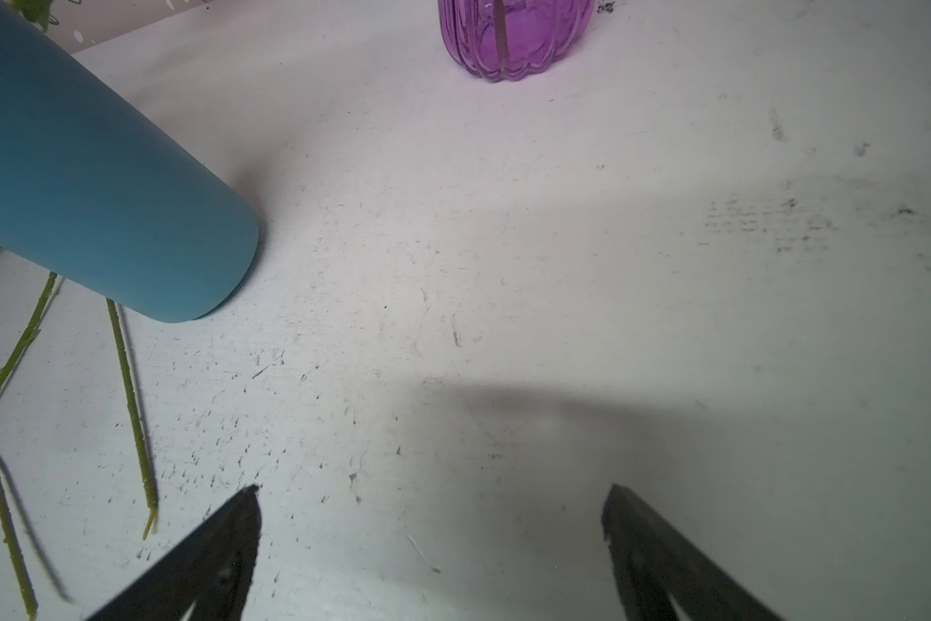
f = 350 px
Aligning with the tall blue cylindrical vase. Lateral correction? Vertical correction?
left: 164 mm and up: 64 mm
What's the along-axis gap between the gripper tips and the tall blue cylindrical vase?
103 mm
